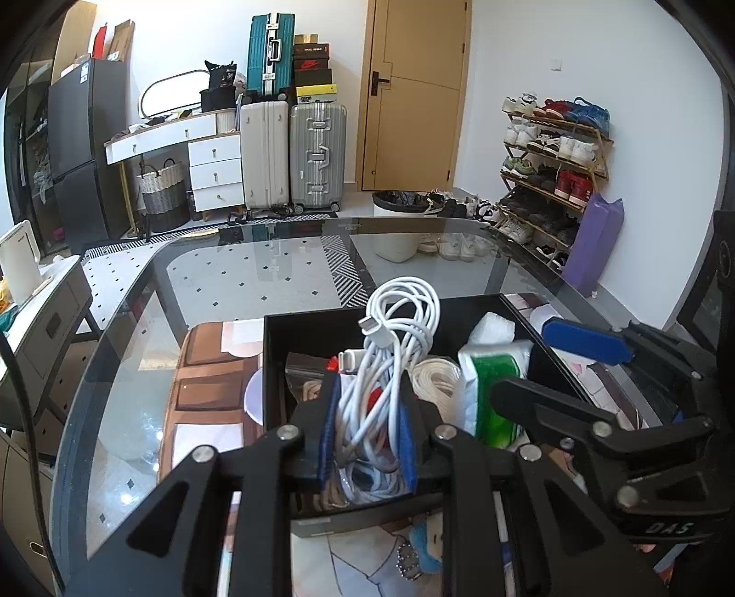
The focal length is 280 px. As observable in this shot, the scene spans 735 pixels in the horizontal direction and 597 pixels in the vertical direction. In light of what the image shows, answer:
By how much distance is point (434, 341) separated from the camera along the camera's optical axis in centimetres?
21.2

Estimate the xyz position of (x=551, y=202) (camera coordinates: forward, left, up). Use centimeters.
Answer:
(135.6, -112.4, 62.5)

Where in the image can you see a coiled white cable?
(400,331)

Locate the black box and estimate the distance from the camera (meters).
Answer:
(322, 322), 0.177 meters

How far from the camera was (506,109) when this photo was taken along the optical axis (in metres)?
1.28

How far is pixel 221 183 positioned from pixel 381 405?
1863 mm

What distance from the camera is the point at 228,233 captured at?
0.46 m

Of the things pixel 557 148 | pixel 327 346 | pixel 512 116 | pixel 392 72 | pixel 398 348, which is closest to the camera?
pixel 398 348

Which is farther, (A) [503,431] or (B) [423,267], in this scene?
(B) [423,267]

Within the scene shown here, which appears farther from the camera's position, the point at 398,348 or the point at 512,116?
the point at 512,116

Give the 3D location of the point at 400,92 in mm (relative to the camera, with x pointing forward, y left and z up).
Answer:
(1790, -279, 1717)

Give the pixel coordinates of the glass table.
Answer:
(257, 280)

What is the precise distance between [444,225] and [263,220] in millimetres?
1423

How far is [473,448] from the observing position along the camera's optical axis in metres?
0.07

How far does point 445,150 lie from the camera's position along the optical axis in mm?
2206

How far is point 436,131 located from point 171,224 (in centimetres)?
223.3

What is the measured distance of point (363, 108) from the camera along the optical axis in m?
1.83

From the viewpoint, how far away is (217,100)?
3.920ft

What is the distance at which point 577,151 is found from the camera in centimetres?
92.1

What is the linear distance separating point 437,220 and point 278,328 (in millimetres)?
500
